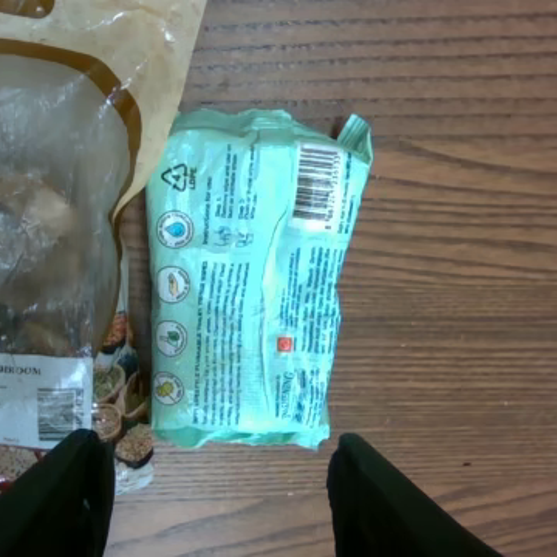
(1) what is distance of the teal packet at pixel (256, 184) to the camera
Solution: 169 millimetres.
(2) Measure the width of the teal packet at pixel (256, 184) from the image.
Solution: 63 millimetres.
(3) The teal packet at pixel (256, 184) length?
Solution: 123 millimetres.
